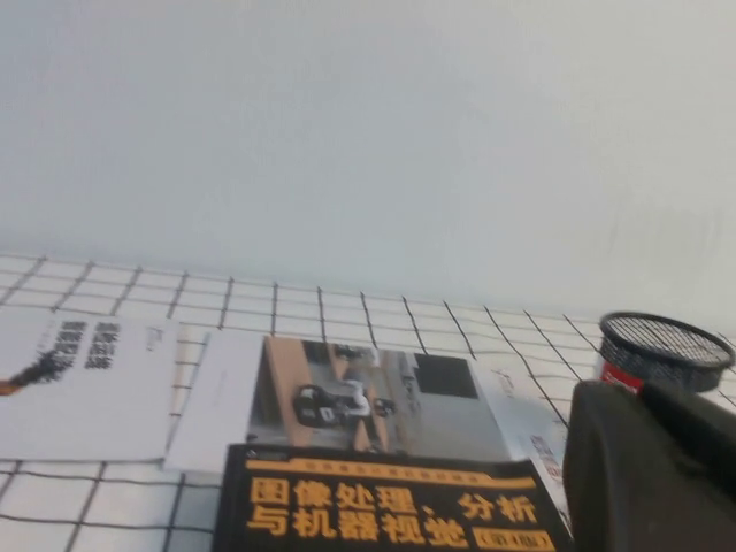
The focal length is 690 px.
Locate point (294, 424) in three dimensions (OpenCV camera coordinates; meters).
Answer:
(-0.047, 0.100, 0.495)

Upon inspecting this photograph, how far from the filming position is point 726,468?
8.4cm

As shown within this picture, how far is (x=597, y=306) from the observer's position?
79.4cm

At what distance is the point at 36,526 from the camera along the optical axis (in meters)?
0.375

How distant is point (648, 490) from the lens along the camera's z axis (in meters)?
0.078

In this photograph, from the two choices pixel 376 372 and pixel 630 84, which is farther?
pixel 630 84

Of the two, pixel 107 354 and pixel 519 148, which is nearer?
pixel 107 354

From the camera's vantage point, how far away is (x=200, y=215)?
2.362 ft

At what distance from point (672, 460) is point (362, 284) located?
67.9 centimetres

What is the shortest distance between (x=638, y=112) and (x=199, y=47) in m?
0.437

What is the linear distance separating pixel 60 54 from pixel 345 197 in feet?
0.976

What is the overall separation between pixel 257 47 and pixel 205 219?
0.179 meters

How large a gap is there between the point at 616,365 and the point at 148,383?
1.096 feet

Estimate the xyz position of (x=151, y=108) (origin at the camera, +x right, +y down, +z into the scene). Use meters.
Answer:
(-0.201, -0.169, 0.674)

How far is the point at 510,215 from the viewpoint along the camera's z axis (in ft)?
2.440

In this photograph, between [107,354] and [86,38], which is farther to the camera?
[86,38]

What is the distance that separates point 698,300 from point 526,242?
0.220m

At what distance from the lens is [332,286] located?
761 mm

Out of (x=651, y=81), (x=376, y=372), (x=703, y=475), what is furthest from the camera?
(x=651, y=81)

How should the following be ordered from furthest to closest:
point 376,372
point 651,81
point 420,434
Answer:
point 651,81 → point 376,372 → point 420,434

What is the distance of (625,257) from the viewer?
77.2cm

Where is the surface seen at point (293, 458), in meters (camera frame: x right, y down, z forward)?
(-0.039, 0.101, 0.404)

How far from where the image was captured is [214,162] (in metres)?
0.699
